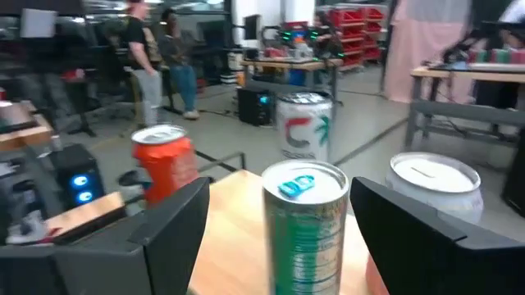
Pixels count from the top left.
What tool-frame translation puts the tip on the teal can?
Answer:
right by 14 mm, down by 38 mm, forward by 28 mm
